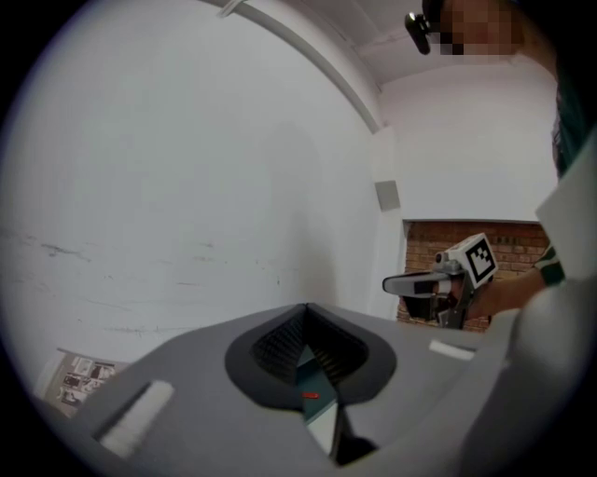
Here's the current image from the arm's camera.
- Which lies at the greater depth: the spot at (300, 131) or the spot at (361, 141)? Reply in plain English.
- The spot at (361, 141) is the more distant one.
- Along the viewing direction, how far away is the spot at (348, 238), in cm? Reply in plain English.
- Somewhere near 65.3 centimeters.
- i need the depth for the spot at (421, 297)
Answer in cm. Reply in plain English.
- 16.3 centimeters from the camera.
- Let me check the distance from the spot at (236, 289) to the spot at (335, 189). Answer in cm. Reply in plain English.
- It comes to 52.3 centimeters.
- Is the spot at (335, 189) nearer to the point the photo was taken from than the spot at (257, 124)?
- no
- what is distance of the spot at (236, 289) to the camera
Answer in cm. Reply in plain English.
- 32.1 centimeters from the camera.
